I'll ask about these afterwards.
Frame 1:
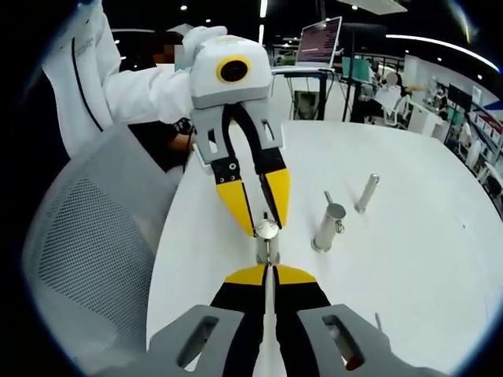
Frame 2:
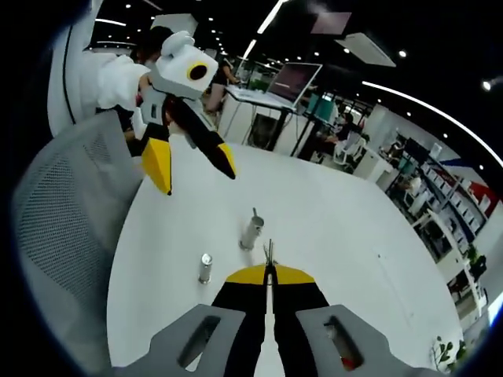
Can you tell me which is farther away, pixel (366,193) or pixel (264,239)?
pixel (366,193)
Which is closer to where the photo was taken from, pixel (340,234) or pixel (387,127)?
pixel (340,234)
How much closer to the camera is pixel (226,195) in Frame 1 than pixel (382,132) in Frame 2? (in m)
3.927 m
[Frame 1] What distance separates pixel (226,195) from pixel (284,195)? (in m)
about 0.047 m
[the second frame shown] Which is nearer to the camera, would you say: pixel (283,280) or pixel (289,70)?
pixel (283,280)
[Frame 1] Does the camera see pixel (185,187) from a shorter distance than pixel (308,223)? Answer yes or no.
no
